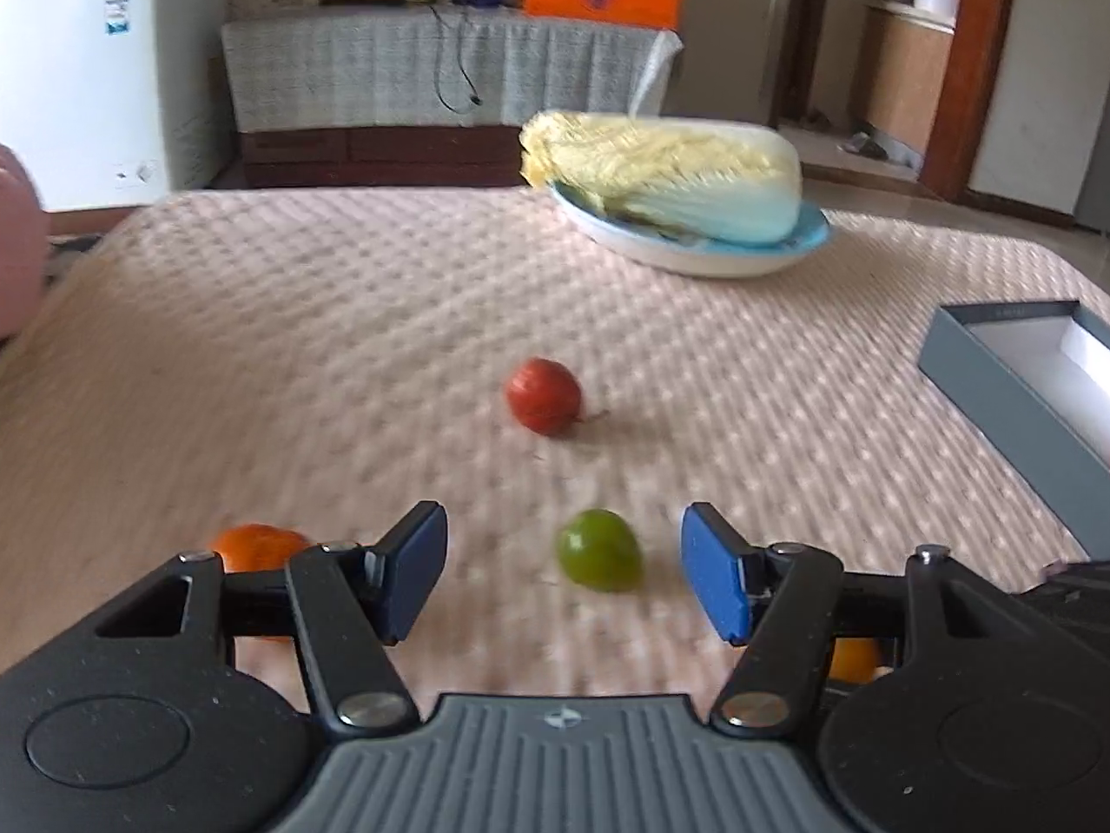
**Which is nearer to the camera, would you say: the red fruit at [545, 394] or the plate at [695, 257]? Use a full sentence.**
Of the red fruit at [545, 394] and the plate at [695, 257], the lower depth value goes to the red fruit.

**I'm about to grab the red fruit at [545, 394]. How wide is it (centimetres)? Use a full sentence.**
The breadth of the red fruit at [545, 394] is about 2.9 centimetres.

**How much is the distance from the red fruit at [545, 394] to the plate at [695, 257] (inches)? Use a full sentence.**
Between the red fruit at [545, 394] and the plate at [695, 257], the distance is 6.7 inches.

